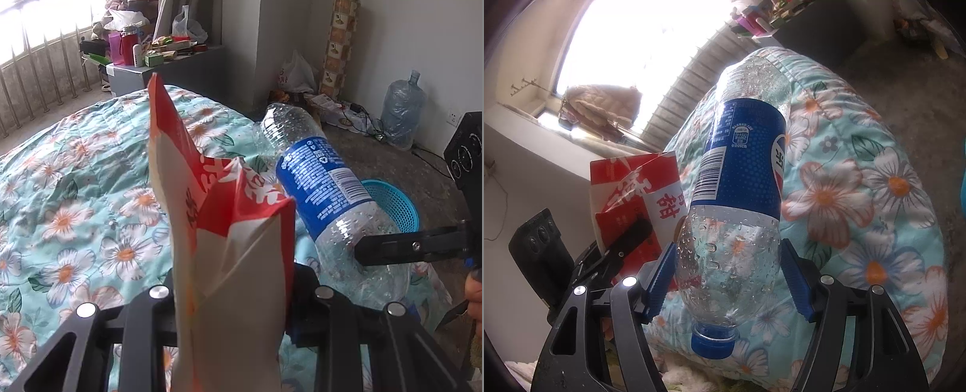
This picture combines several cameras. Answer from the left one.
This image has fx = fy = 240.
1. Need depth of the blue plastic basket @ (x=396, y=203) from the camera. Report lengths in centimetres.
Approximately 73.5 centimeters.
2. What's the camera depth reading for the floral turquoise quilt @ (x=51, y=199), in centimetres?
Approximately 24.3 centimeters.
3. Does the bottle @ (x=324, y=184) lie beyond 9 centimeters of the camera? True or false?
True.
4. Is it more than 86 centimeters from the camera to the spot at (x=400, y=132)? True or false?
True.
